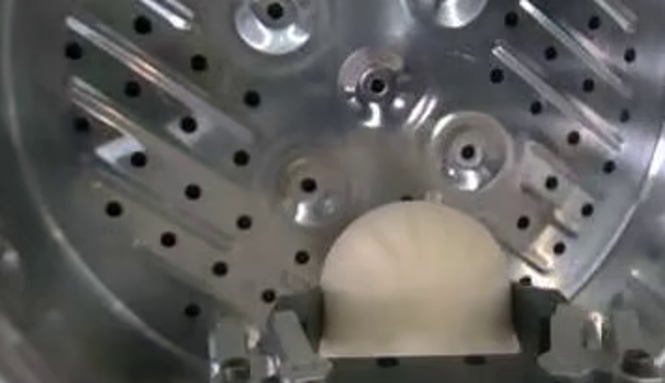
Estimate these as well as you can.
Q1. Of the two, the baozi at pixel (413, 275) and the spot at pixel (260, 292), which is closest to the camera?
A1. the baozi at pixel (413, 275)

Q2. Find the depth of the perforated tray at pixel (365, 79).
A2. 10.1 inches

Q3. Judging by depth only, is the spot at pixel (40, 380) nearer to the viewer than the spot at pixel (314, 141)?
A3. yes

Q4. Report the depth value at the spot at pixel (19, 85).
A4. 9.4 inches

Q5. Distance of the spot at pixel (490, 335) from the lens?
A5. 8.9 inches

Q6. What is the Euclidean distance between the perforated tray at pixel (365, 79) and the baozi at pixel (413, 275)?
A6. 3.4 inches

Q7. What depth would a depth sensor at the camera report for the spot at pixel (189, 101)?
A7. 9.9 inches

Q8. The spot at pixel (645, 279) — depth?
A8. 10.1 inches

